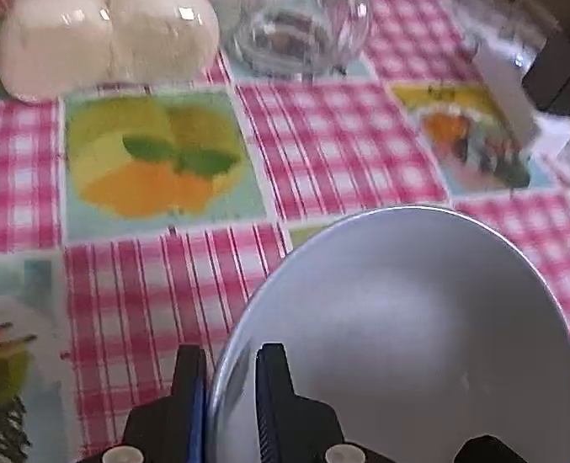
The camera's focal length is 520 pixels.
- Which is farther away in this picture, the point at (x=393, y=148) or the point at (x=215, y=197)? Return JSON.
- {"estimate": "point at (x=393, y=148)"}
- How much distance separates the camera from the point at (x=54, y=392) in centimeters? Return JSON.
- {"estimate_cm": 21.7}
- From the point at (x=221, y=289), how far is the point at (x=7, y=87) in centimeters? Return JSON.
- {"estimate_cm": 19.0}
